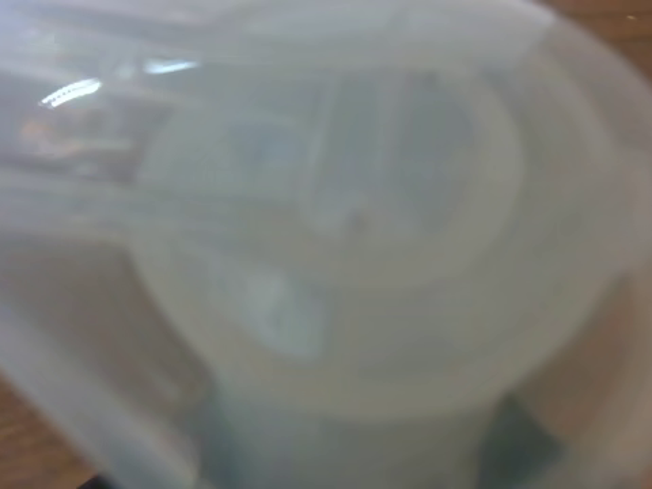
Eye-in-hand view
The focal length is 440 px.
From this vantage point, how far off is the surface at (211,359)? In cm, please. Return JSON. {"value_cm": 17.9}
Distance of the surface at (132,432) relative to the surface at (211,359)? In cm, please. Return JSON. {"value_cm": 3.8}
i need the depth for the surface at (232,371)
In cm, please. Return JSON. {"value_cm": 17.7}
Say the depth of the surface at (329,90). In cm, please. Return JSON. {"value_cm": 22.4}
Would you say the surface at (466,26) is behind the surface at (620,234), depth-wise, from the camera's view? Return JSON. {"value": true}
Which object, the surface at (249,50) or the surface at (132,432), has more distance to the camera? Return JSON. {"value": "surface at (249,50)"}
